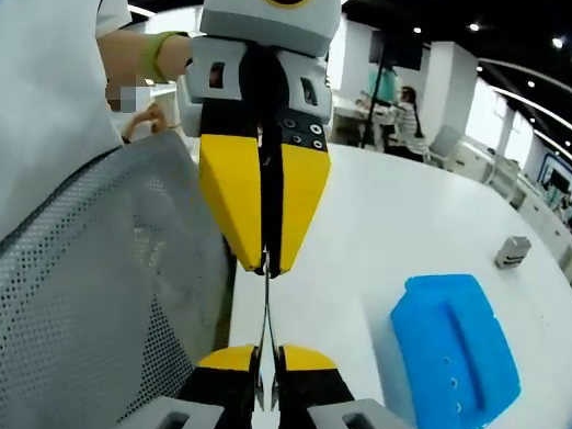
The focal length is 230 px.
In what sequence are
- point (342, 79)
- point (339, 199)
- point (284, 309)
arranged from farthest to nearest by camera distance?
point (342, 79) > point (339, 199) > point (284, 309)

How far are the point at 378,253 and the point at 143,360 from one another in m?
0.296

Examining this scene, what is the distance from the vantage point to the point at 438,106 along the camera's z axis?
292.3cm

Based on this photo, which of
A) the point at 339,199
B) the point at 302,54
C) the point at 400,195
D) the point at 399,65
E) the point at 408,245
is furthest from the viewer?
the point at 399,65

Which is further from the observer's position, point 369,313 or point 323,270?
point 323,270

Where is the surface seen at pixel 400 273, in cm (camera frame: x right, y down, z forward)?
(15.2, 7.4, 27.2)

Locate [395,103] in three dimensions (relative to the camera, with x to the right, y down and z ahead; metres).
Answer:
(0.888, -0.899, 1.568)

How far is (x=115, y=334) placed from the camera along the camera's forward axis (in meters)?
0.110

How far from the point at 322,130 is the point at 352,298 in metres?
0.193

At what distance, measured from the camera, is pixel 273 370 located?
6.22 inches

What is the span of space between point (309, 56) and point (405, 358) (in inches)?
10.08

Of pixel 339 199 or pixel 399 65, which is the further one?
pixel 399 65

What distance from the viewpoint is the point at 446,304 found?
0.222 meters

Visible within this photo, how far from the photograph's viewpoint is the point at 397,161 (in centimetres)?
68.8

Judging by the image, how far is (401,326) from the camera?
0.190 metres

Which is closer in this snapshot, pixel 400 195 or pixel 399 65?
pixel 400 195

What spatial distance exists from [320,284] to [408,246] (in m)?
0.175

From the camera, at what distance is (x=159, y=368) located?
0.126 metres

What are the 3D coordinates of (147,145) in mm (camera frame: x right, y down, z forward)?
(-121, -64, 173)

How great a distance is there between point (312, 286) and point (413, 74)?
4.819 metres

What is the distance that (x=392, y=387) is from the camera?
0.148 m

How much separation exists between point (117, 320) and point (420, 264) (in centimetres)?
35.7

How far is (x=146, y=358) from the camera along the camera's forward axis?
121 mm
